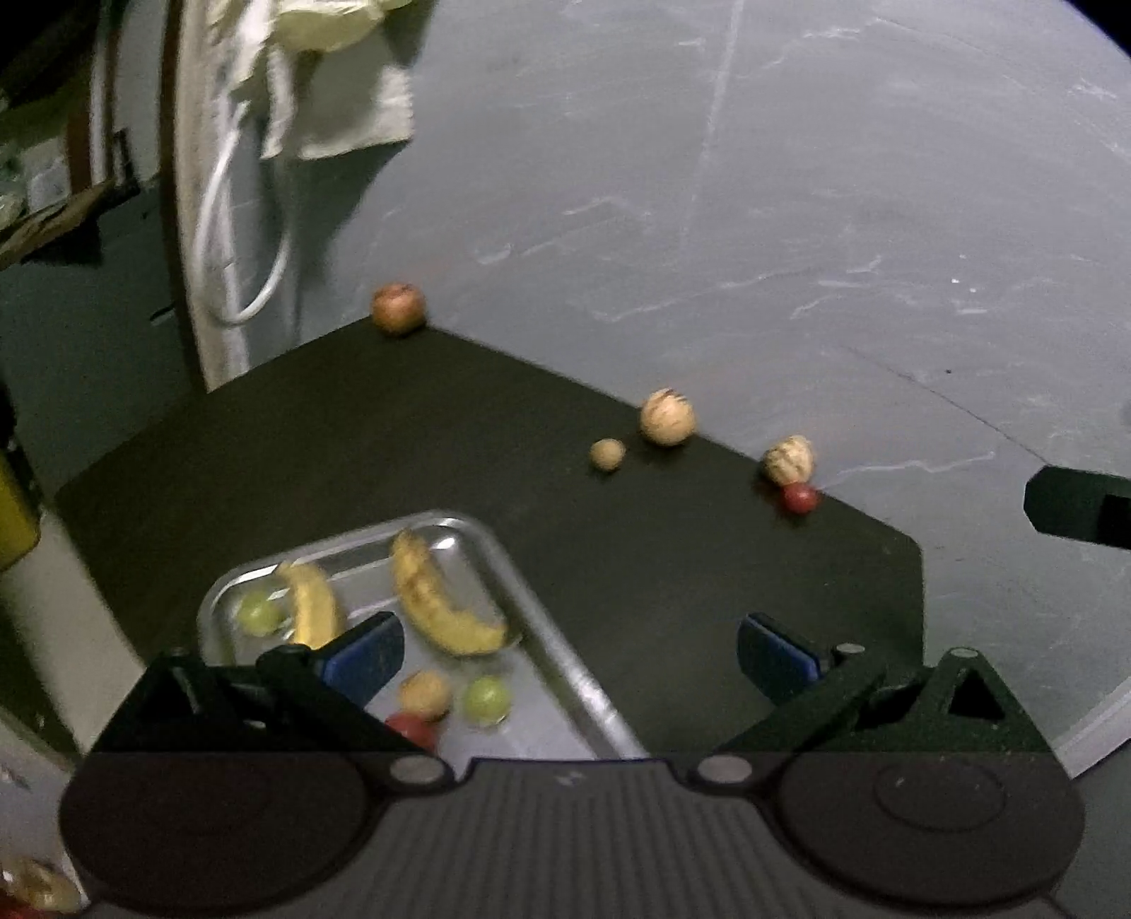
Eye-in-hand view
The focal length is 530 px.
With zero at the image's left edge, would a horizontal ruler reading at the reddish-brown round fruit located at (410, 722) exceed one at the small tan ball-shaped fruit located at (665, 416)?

no

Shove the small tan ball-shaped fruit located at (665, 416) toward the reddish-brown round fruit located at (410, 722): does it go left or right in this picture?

left

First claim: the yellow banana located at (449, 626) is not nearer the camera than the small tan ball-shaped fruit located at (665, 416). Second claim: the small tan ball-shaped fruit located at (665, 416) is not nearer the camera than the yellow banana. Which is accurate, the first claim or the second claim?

the second claim

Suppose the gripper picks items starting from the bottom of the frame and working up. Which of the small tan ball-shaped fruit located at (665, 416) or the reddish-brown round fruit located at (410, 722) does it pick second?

the small tan ball-shaped fruit

